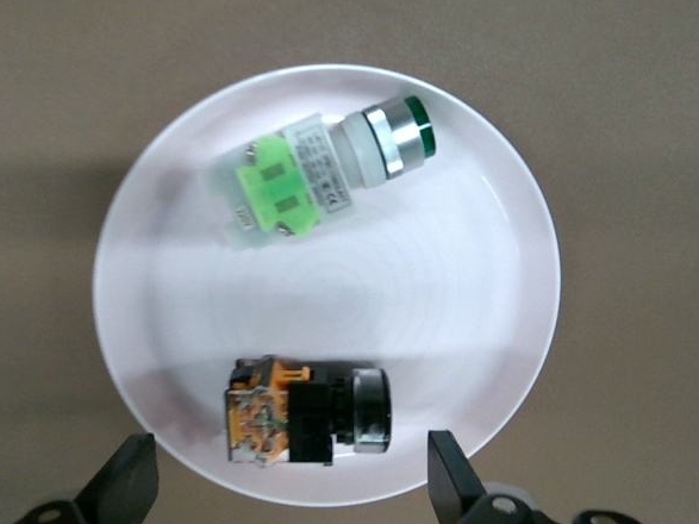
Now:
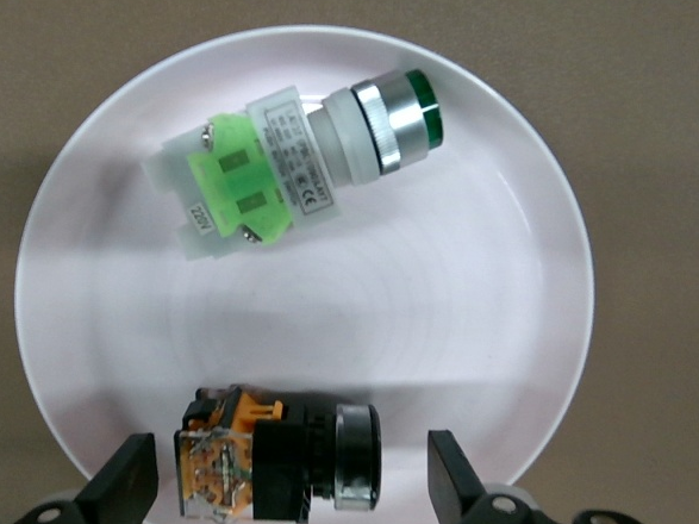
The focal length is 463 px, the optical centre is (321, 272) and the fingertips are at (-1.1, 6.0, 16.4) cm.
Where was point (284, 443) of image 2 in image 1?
[312, 399]
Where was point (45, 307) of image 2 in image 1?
[116, 292]
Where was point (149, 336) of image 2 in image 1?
[198, 315]
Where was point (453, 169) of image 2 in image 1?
[444, 173]
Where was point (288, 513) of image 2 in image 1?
[317, 456]
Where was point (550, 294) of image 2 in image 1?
[526, 275]
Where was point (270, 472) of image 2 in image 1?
[302, 422]
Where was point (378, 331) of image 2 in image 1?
[386, 307]
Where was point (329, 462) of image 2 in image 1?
[349, 414]
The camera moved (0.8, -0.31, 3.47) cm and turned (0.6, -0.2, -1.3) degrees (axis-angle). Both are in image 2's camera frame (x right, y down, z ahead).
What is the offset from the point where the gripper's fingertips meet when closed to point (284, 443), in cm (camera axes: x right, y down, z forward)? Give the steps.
In image 1: (312, 399)
Lens distortion: small
With the camera's turn undone = (312, 399) rotated by (-0.6, 0.2, 1.3) degrees = (311, 404)
Shift in y = 404 - 443 = -39 px
Pixels from centre = 404 - 272 = 132 px
Depth = (focal length * move down - pixels from centre * move ahead) / shift = (463 * (-0.31) - 132 * 3.47) / (-39) = (-143.53 - 458.04) / (-39) = -601.57 / (-39) = 15.4 cm
Right of the camera = (x - centre x) * depth / focal length = (284 - 321) * 15.4 / 463 = -1.2 cm
Down from the camera = (y - centre y) * depth / focal length = (443 - 272) * 15.4 / 463 = 5.7 cm
Offset = (right, down, depth) - fingertips = (-1.2, 5.7, 15.4) - (-1.1, 6.0, 16.4) = (-0.1, -0.3, -1.0) cm
Would closing now pinch that exact spot? yes
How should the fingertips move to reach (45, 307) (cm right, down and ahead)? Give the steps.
In image 1: (116, 292)
Lens distortion: small
With the camera's turn undone = (116, 292) rotated by (-0.6, 0.2, 1.3) degrees = (117, 292)
Shift in x = 117 - 45 = 72 px
Pixels from centre = 117 - 321 = -204 px
Depth = (focal length * move right - pixels from centre * move ahead) / shift = (463 * 0.8 - (-204) * 3.47) / 72 = (370.4 - (-707.88)) / 72 = 1078.28 / 72 = 15.0 cm
Right of the camera = (x - centre x) * depth / focal length = (45 - 321) * 15.0 / 463 = -8.9 cm
Down from the camera = (y - centre y) * depth / focal length = (307 - 272) * 15.0 / 463 = 1.1 cm
Offset = (right, down, depth) - fingertips = (-8.9, 1.1, 15.0) - (-1.1, 6.0, 16.4) = (-7.8, -4.9, -1.4) cm
Would closing now pinch that exact spot? no
